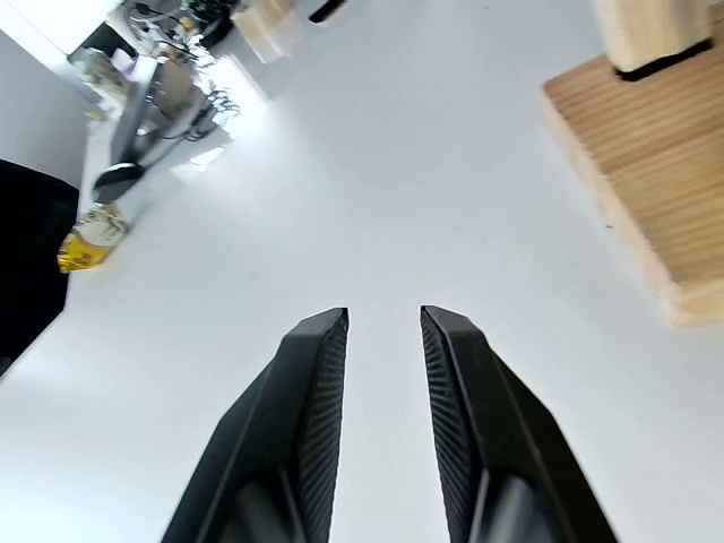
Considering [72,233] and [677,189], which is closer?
[677,189]

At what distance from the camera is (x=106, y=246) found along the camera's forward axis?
44.4 cm

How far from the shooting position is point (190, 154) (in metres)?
0.539

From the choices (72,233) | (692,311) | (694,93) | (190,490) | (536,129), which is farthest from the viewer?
(72,233)

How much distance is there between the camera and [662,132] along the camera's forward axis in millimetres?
153

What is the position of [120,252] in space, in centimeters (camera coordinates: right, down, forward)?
(-33.4, -5.3, 45.4)

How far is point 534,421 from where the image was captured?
0.193 ft

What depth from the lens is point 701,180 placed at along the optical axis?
0.449 ft

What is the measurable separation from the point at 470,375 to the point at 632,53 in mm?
193

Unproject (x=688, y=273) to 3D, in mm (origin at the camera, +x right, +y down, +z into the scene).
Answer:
(111, -7, 120)

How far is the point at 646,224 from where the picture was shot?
137 millimetres

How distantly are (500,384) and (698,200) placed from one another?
0.449ft

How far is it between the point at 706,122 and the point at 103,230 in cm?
57.1

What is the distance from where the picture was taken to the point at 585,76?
0.619 ft

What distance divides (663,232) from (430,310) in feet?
0.355

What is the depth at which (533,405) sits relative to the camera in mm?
60

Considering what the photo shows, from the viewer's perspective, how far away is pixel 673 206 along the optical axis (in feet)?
0.448

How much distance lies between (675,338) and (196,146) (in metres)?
0.621

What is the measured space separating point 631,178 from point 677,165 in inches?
0.67

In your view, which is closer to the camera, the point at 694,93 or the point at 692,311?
the point at 692,311

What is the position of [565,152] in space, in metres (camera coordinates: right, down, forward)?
(0.105, -0.078, 0.189)

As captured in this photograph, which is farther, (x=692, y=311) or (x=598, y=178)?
(x=598, y=178)

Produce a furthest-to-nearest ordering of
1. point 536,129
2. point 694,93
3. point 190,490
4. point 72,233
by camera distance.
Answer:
point 72,233
point 536,129
point 694,93
point 190,490
